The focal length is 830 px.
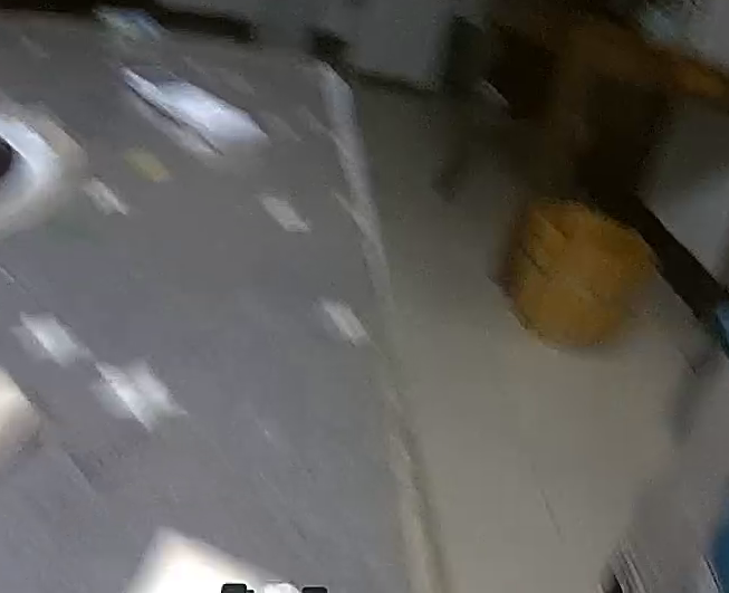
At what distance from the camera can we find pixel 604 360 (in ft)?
6.830

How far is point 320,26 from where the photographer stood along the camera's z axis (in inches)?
186.43

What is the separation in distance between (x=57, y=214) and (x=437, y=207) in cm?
237.3

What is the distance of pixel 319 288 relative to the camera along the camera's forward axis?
45.2 cm

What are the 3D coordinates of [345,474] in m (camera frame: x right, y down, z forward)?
(-0.007, 0.067, 0.311)

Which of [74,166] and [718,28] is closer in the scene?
[74,166]

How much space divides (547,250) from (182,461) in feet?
6.127

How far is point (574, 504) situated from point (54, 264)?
1.285 m

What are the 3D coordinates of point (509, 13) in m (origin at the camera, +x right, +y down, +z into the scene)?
(0.454, -0.868, 2.418)

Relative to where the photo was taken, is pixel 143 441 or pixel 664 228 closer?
pixel 143 441

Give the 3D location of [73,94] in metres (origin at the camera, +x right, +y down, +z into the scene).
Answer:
(-0.256, -0.188, 0.701)

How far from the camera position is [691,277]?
2.639 meters

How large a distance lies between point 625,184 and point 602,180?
140 mm

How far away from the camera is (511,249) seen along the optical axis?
2283 millimetres

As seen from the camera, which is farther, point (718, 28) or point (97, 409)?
point (718, 28)

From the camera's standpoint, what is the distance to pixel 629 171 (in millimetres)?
3067

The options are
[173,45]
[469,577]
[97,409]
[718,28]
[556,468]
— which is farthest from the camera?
[718,28]

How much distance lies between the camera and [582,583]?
51.09 inches

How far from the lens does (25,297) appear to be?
368 millimetres

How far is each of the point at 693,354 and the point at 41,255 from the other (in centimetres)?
218.7

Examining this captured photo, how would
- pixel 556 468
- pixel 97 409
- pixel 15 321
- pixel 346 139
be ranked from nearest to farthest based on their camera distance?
pixel 97 409 → pixel 15 321 → pixel 346 139 → pixel 556 468

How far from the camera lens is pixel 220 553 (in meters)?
0.256

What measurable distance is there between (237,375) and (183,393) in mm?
29
